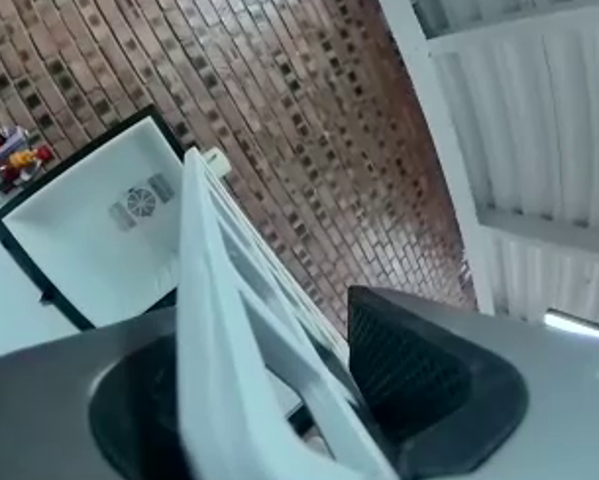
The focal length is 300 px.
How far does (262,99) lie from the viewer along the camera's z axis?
1.041 meters

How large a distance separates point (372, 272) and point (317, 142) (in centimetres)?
81.7

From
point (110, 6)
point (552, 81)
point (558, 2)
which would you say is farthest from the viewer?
point (552, 81)

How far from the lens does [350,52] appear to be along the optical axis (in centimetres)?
116.3

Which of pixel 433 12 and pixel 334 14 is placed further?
pixel 433 12

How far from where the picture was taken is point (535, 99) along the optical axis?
52.83 inches

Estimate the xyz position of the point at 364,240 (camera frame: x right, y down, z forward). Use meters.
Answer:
(0.338, 0.011, 1.563)

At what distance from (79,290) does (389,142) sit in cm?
144.4

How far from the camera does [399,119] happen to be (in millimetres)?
1444

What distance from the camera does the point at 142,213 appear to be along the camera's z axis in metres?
0.832

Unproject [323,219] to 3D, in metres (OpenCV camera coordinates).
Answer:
(0.109, -0.093, 1.378)

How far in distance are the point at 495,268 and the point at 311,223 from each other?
248.9 cm

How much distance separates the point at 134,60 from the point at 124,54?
3.8cm

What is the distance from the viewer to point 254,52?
95.7cm

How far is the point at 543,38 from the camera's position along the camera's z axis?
1.036 m

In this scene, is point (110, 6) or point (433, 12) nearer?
point (110, 6)

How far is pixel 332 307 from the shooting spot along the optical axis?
5.223ft

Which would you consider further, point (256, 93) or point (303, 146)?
point (303, 146)

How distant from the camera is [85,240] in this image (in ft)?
2.538

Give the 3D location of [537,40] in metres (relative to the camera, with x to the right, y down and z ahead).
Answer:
(1.292, -0.960, 1.070)

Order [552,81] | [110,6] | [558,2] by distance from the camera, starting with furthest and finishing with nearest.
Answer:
[552,81], [558,2], [110,6]

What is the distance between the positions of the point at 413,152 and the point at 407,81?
1.326 feet

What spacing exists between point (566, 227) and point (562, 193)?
0.321 metres
